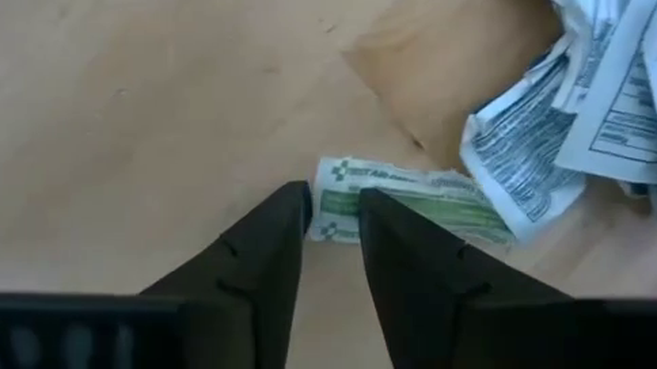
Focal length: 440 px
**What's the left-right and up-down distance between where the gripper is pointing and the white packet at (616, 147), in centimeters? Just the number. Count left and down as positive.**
[-5.9, -2.1]

